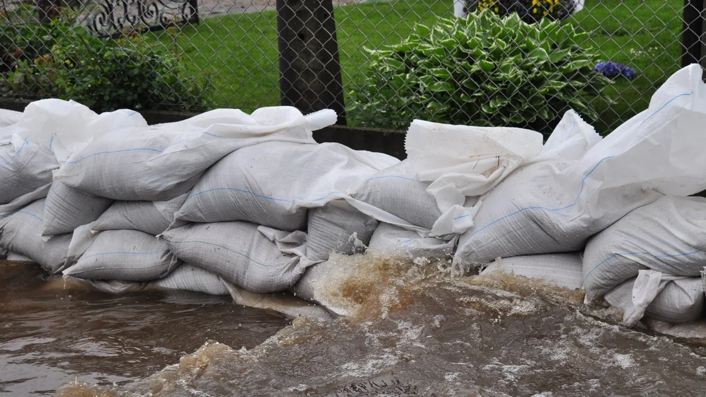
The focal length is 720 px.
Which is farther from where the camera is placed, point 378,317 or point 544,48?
point 544,48

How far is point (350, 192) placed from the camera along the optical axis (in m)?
2.88

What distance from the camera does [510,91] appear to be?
380 centimetres

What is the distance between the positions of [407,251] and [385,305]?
29 centimetres

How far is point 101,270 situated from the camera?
10.5 feet

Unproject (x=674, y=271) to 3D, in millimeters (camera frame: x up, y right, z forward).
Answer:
(-240, 1059, 2365)

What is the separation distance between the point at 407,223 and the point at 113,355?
1208 mm

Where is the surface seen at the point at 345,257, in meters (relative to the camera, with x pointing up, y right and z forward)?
(-0.24, -0.03, 2.87)

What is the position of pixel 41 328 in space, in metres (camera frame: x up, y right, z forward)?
(-0.51, -1.23, 2.83)

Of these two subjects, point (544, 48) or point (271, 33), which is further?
point (271, 33)

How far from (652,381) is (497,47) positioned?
217 centimetres

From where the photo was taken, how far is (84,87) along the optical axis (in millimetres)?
4547

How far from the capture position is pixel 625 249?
94.7 inches

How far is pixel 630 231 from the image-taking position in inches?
95.9

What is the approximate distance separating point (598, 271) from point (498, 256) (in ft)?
1.27

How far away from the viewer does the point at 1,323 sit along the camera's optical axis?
2.89m

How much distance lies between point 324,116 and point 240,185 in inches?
21.7

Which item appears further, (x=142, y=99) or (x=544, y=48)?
(x=142, y=99)

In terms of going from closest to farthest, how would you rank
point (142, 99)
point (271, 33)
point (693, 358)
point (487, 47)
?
1. point (693, 358)
2. point (487, 47)
3. point (142, 99)
4. point (271, 33)

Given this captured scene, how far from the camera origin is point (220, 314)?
292 cm

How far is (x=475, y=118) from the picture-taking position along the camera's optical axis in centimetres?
392

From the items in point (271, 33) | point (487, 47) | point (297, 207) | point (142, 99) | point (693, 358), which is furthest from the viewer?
point (271, 33)

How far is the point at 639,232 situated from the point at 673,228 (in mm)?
107
